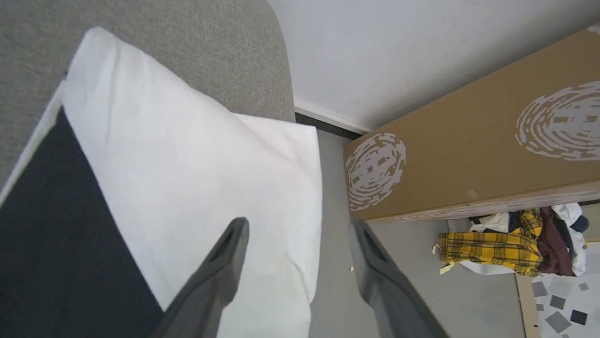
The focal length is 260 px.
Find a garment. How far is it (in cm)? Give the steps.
Position in the image: (555, 263)
Opposite edges: (553, 212), (555, 273)
Apparent size = √((555 - 553)² + (273 - 212)²) = 61 px
Actual size ≈ 21.0 cm
Distance = focal length × actual size / apparent size = 260 × 21.0 / 61 = 89.5 cm
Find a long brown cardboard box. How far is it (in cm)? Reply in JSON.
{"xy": [525, 142], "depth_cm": 46.2}
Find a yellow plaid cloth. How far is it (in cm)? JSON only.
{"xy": [504, 249], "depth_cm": 86.5}
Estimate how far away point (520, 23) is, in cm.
45.5
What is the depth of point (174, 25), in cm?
20.3
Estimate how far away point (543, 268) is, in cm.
87.6
